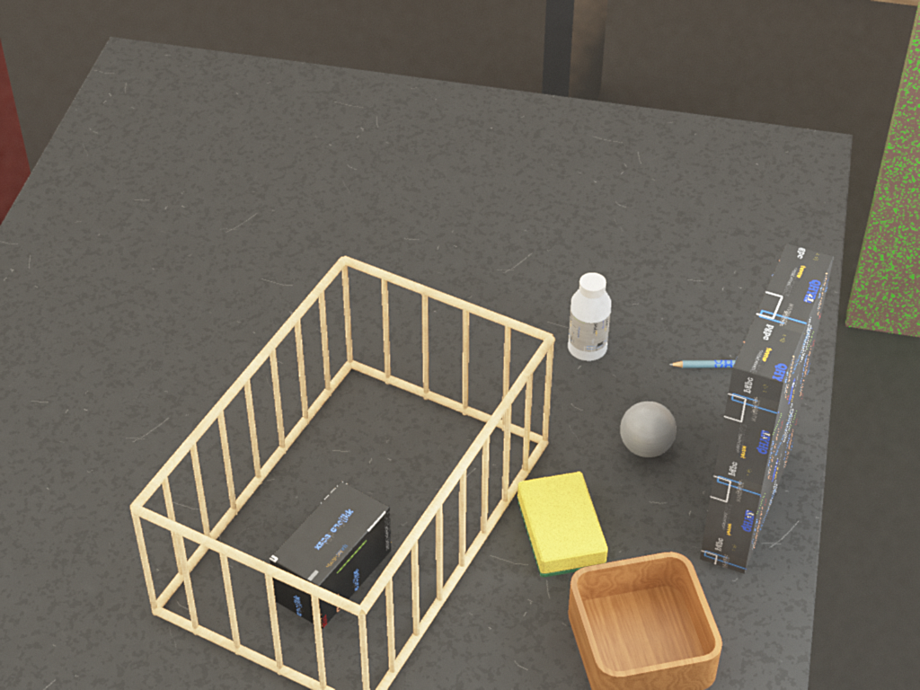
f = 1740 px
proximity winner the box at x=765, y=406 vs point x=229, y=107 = box at x=765, y=406
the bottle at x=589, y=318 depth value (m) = 2.04
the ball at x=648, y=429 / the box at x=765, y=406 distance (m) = 0.27
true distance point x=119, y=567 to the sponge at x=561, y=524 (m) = 0.48
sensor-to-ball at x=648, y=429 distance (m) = 1.94
